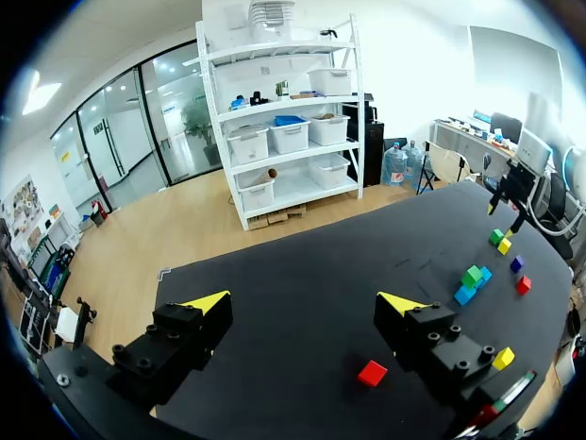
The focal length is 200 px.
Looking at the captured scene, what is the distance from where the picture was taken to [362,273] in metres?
0.359

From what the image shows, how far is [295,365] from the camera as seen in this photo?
23.7 cm

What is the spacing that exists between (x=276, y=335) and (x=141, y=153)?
11.198 feet

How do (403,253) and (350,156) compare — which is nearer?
(403,253)

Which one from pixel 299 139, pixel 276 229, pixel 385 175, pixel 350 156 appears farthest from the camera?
pixel 385 175

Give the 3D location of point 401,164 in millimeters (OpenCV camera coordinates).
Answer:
(1119, -579, 1787)

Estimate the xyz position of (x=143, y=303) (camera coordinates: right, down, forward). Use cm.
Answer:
(-114.4, 62.5, 109.6)

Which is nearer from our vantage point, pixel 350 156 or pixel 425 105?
pixel 350 156

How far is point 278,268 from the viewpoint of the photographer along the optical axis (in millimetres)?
397

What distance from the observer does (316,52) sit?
1.299 m

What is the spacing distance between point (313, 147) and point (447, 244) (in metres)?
1.268

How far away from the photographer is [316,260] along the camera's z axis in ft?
1.319

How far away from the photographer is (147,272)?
1348 millimetres

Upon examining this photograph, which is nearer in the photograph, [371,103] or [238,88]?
[238,88]

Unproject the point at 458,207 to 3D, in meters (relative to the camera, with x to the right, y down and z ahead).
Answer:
(0.526, -0.043, 0.473)

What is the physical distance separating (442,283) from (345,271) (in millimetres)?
206

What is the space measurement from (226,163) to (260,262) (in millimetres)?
1096

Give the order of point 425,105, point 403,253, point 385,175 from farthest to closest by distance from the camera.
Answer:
point 425,105 → point 385,175 → point 403,253

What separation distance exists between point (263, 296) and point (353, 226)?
0.270 m

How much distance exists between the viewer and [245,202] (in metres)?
1.572

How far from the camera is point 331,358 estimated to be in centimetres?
24.0

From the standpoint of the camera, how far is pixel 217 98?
4.544 ft

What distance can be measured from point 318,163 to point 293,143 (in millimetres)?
429
